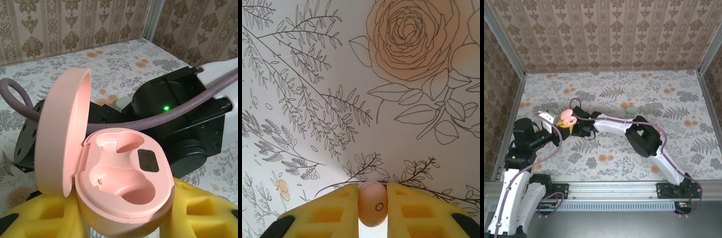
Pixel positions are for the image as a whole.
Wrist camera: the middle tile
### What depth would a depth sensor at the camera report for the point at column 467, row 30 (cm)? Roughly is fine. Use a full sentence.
By my estimate, the point at column 467, row 30 is 6 cm from the camera.

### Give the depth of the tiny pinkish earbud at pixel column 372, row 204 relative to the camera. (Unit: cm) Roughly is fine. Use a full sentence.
The range from the camera to the tiny pinkish earbud at pixel column 372, row 204 is 9 cm.

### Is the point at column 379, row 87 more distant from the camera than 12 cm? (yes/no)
No

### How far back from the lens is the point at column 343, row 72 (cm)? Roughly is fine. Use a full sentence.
The depth of the point at column 343, row 72 is 9 cm.

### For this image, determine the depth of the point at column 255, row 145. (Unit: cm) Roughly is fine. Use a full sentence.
The photo places the point at column 255, row 145 at a depth of 16 cm.

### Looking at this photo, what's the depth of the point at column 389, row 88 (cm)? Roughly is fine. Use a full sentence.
From where the picture was taken, the point at column 389, row 88 is about 8 cm away.

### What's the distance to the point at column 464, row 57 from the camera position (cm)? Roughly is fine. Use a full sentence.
Looking through the camera, the point at column 464, row 57 is about 6 cm away.

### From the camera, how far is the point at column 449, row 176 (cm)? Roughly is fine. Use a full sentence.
The z-distance from the camera to the point at column 449, row 176 is 8 cm.

